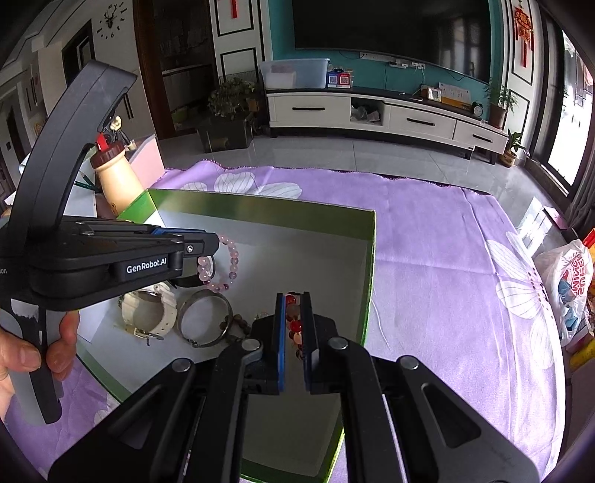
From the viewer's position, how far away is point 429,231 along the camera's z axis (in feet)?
0.881

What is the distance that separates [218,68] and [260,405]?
2216 millimetres

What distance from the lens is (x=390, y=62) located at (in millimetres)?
1270

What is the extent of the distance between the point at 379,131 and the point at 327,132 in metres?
0.399

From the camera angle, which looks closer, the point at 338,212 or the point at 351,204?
the point at 338,212

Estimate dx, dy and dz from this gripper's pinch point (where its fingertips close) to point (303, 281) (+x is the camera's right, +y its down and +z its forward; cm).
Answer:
(0.8, 0.4, 9.7)

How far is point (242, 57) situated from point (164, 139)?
1341 millimetres

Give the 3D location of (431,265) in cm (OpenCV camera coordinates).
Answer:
(15.9, 2.8, 23.1)

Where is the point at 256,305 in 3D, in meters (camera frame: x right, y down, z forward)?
(-0.036, 0.061, 0.210)

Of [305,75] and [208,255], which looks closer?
[208,255]

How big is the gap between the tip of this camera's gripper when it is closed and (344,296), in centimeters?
9.6

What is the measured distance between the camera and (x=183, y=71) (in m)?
2.233

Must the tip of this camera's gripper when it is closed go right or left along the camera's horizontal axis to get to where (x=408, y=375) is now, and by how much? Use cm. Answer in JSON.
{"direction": "right", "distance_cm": 3.3}

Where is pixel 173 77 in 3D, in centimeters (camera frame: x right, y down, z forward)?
(-157.9, -214.1, 208.9)

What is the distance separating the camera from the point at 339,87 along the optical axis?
4.476 feet

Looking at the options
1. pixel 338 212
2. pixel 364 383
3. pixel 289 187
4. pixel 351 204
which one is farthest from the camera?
pixel 289 187

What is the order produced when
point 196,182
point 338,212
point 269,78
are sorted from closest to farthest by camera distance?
point 338,212
point 196,182
point 269,78

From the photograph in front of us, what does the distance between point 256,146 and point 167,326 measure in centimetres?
163.2

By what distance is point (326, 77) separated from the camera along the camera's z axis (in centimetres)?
130.9

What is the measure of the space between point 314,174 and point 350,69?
166.4cm

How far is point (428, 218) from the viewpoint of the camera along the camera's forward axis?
0.288 meters

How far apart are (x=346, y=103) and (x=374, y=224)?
1.561m

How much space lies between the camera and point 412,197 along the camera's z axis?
0.323 m

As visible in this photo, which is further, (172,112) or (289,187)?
(172,112)

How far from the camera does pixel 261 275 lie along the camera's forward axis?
23.5 cm

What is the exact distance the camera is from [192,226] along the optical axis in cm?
27.3

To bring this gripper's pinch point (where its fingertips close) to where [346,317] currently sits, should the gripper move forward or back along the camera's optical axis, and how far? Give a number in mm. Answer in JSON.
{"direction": "forward", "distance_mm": 66}
